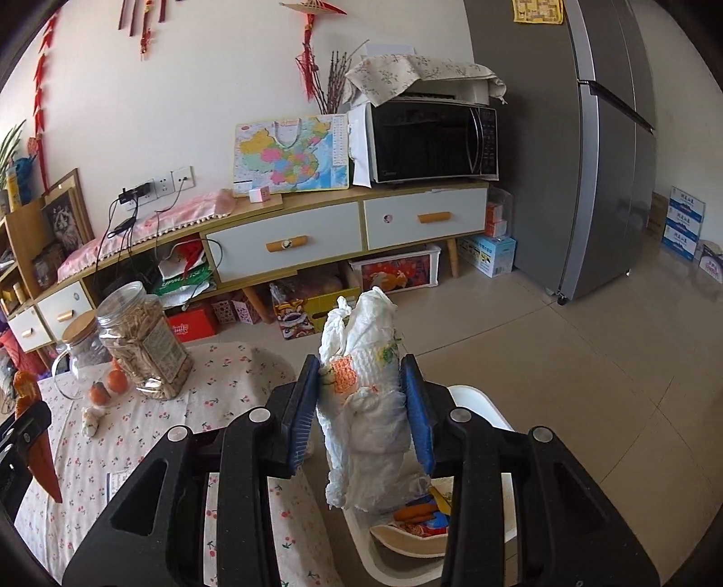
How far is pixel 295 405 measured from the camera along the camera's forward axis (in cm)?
8.1

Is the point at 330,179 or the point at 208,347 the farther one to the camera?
the point at 330,179

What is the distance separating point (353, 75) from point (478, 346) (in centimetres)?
85.1

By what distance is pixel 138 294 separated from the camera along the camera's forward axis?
267 mm

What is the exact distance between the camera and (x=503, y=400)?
0.607m

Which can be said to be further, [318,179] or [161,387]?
[318,179]

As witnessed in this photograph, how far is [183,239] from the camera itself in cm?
74.4

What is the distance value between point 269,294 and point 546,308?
101.0 centimetres

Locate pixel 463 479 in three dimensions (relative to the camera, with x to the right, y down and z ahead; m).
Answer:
(0.023, 0.042, 0.050)

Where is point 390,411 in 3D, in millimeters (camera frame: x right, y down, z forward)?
(11, 44, 99)

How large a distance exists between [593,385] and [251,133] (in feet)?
4.534

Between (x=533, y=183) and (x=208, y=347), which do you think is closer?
(x=208, y=347)

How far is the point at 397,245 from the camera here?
0.934m

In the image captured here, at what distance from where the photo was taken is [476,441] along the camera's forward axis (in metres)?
0.062

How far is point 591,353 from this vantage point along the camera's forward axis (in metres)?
0.655

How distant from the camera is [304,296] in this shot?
36.28 inches

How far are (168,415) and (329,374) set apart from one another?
0.326 m

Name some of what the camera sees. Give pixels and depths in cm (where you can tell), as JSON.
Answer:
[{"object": "white bin", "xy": [479, 402], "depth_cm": 33.7}, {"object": "fridge", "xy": [610, 158]}, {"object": "crumpled tissue", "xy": [366, 407], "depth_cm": 9.9}]
